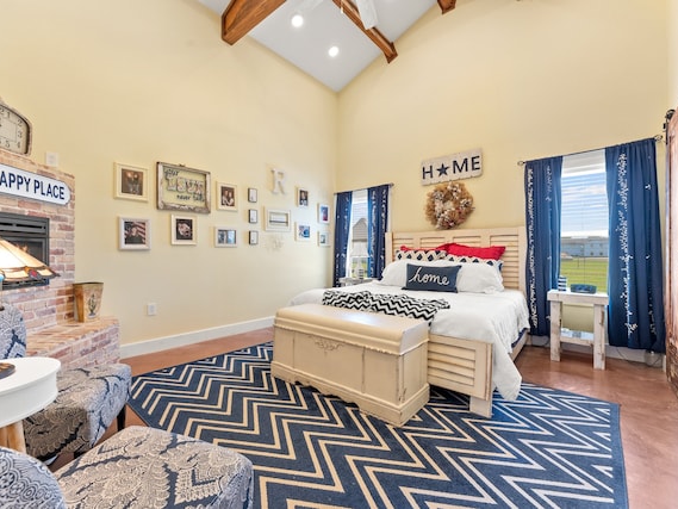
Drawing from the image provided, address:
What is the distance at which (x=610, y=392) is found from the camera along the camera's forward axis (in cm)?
252

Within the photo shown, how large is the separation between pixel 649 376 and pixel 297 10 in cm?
482

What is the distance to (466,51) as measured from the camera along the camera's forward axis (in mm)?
4120

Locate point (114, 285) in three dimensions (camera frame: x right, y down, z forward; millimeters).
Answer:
(-2164, 298, 2942)

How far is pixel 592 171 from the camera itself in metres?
3.44

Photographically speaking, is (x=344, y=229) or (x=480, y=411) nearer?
(x=480, y=411)

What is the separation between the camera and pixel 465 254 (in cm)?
381

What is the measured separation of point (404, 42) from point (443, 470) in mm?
5172

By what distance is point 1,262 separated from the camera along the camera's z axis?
102 centimetres

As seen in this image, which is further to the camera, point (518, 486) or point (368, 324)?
point (368, 324)

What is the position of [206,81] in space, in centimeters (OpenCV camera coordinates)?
(-156, -202, 363)

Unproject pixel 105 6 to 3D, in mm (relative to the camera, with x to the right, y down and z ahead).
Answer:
(-2202, -2329, 2867)

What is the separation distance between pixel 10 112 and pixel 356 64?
4365mm

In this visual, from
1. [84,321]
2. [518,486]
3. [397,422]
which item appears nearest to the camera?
[518,486]

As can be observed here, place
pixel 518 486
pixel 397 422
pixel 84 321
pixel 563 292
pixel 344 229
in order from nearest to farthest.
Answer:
pixel 518 486 < pixel 397 422 < pixel 84 321 < pixel 563 292 < pixel 344 229

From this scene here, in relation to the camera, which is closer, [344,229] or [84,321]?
[84,321]

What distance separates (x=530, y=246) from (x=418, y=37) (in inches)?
127

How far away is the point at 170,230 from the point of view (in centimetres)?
335

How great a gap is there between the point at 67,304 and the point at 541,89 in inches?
202

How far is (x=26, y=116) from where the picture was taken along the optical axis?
7.98 feet

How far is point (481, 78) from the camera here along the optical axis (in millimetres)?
4018

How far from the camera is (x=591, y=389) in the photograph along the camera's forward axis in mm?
2576

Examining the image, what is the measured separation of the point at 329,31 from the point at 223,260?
3.39m
